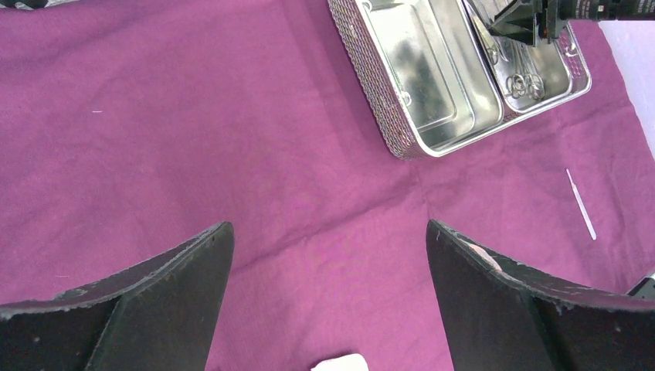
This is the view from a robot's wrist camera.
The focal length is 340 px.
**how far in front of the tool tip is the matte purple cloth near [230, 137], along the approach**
~182 mm.

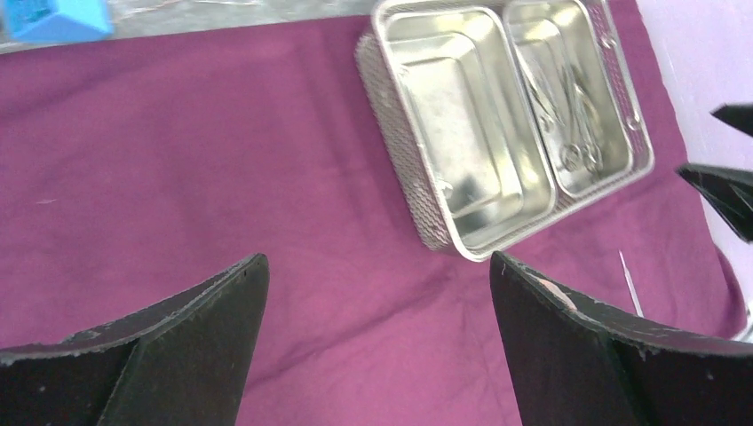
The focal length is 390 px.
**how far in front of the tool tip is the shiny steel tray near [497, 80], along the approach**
~321 mm.

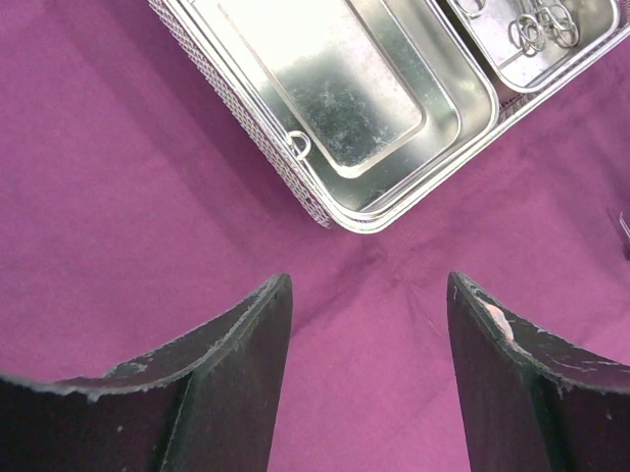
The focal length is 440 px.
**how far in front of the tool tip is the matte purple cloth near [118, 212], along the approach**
~112 mm.

